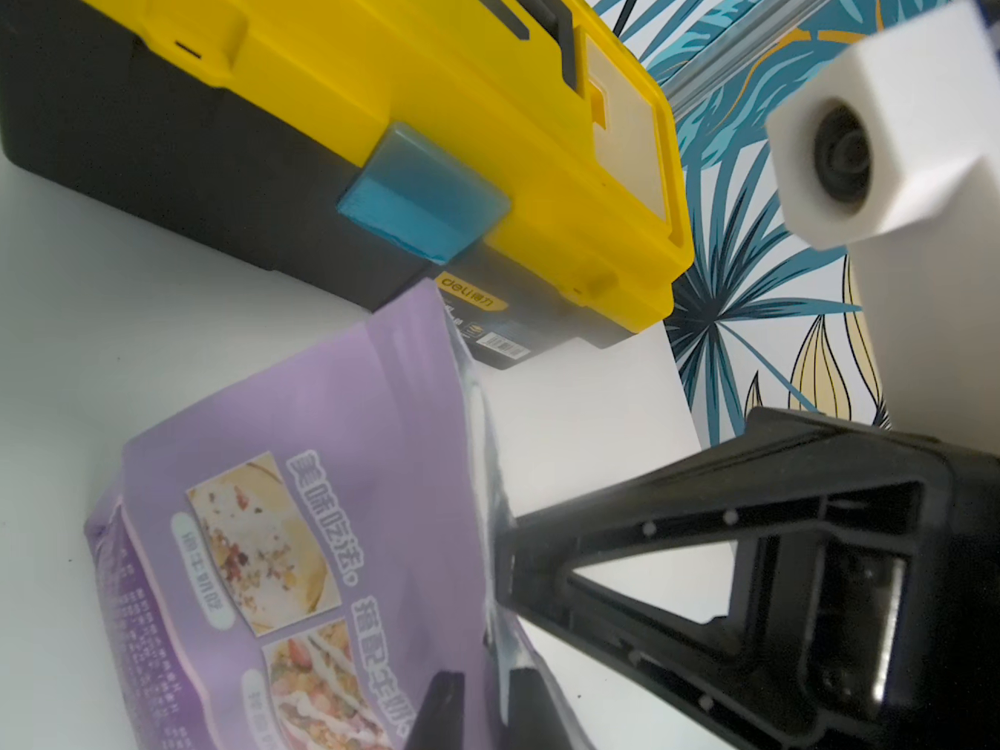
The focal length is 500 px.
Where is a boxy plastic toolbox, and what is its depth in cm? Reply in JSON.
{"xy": [373, 125], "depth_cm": 20.3}
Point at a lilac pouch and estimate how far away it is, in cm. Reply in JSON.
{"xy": [284, 530], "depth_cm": 14.2}
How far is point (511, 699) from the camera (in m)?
0.085
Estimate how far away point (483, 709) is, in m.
0.092
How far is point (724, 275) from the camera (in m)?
0.652
